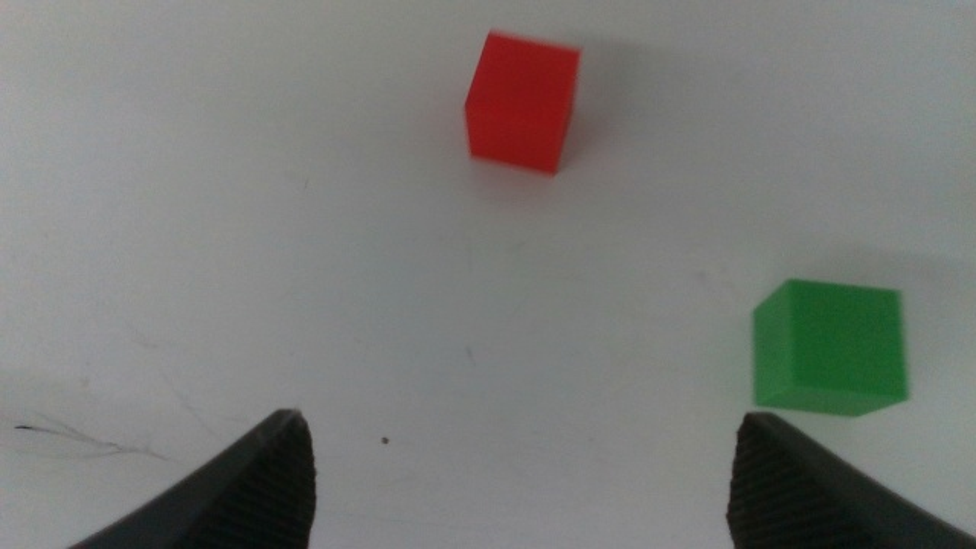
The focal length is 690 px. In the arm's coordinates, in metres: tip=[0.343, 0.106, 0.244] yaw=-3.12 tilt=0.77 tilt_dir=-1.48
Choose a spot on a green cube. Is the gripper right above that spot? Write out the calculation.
Green cube: pixel (828, 349)
Going straight down, the gripper lands at: (534, 533)
Error right in the picture ≈ 0.131 m
Error up in the picture ≈ 0.074 m
Picture right, in the arm's axes = (cos(yaw), sin(yaw)) = (cos(-3.12), sin(-3.12)) = (-1.000, -0.022)
Picture up, in the arm's axes = (-sin(yaw), cos(yaw)) = (0.022, -1.000)
Move = error right · picture right + error up · picture up = 0.131 · (-1.000, -0.022) + 0.074 · (0.022, -1.000) = (-0.129, -0.077) m
New position = tip + move = (0.343, 0.106) + (-0.129, -0.077) = (0.214, 0.029) m
Distance to move = √((-0.129)² + (-0.077)²) = 0.150 m
Lined up (within 0.02 m)? 0.150 ≥ 0.02, so no
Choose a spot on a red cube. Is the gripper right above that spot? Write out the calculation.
Red cube: pixel (523, 84)
Going straight down, the gripper lands at: (534, 533)
Error right in the picture ≈ -0.001 m
Error up in the picture ≈ 0.208 m
Picture right, in the arm's axes = (cos(yaw), sin(yaw)) = (cos(-3.12), sin(-3.12)) = (-1.000, -0.022)
Picture up, in the arm's axes = (-sin(yaw), cos(yaw)) = (0.022, -1.000)
Move = error right · picture right + error up · picture up = -0.001 · (-1.000, -0.022) + 0.208 · (0.022, -1.000) = (0.006, -0.208) m
New position = tip + move = (0.343, 0.106) + (0.006, -0.208) = (0.349, -0.102) m
Distance to move = √(0.006² + (-0.208)²) = 0.208 m
Lined up (within 0.02 m)? 0.208 ≥ 0.02, so no
